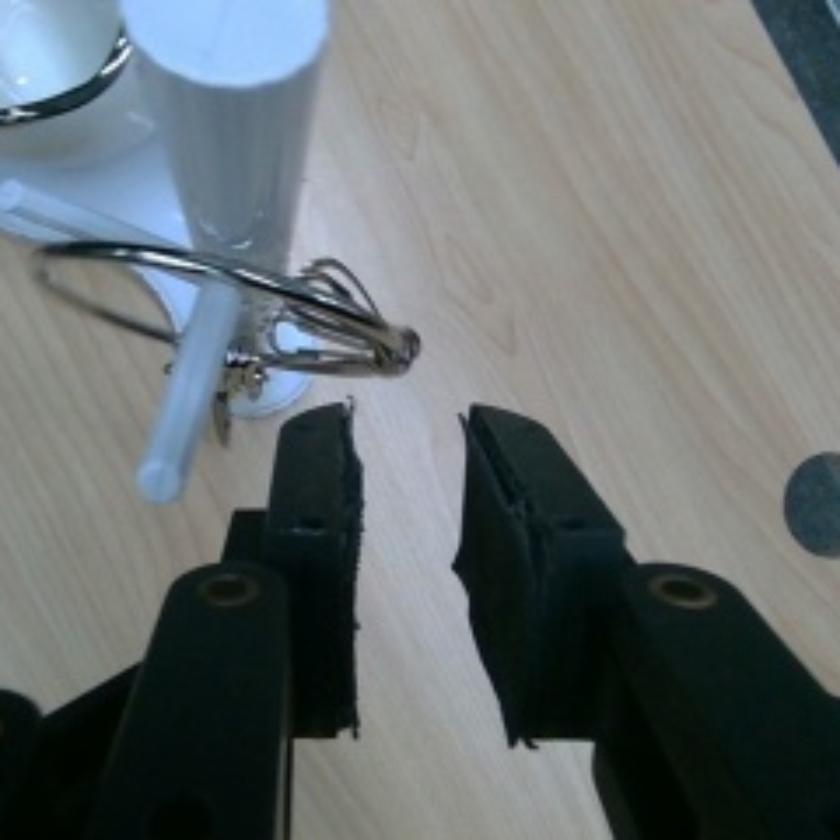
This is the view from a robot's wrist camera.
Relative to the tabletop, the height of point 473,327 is 0 centimetres.
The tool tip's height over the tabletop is 22 centimetres.
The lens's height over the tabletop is 33 centimetres.
